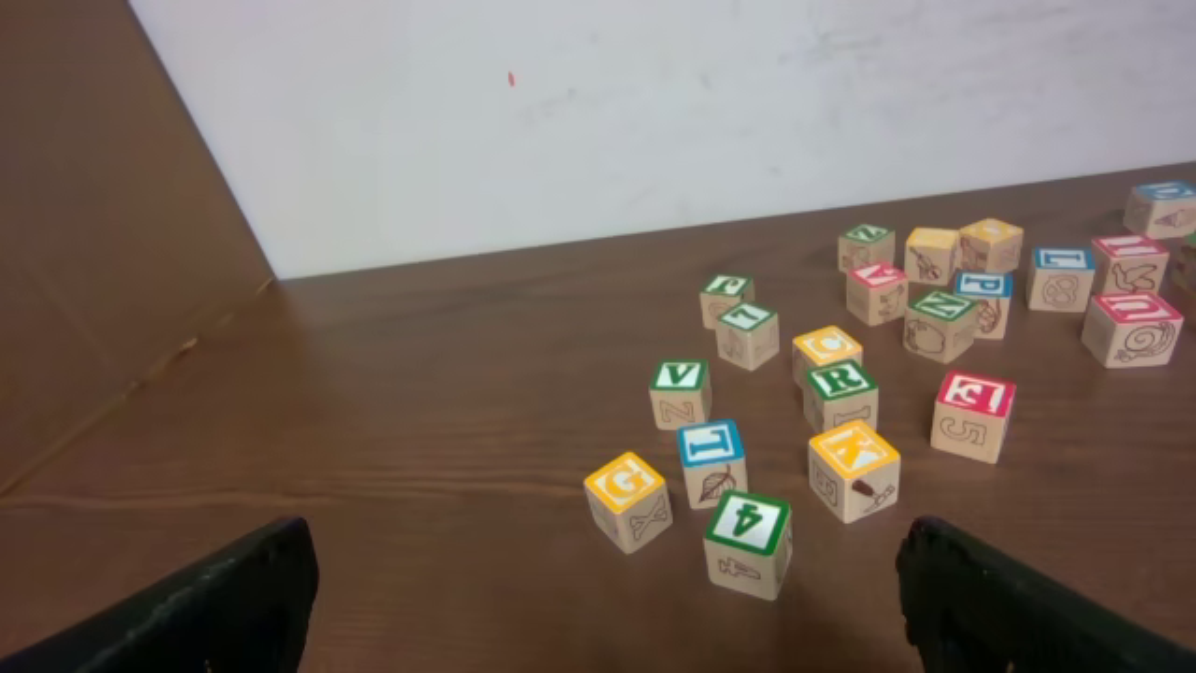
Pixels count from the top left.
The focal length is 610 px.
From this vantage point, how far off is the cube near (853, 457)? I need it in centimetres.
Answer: 27.6cm
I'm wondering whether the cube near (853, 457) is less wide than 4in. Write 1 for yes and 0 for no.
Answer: 1
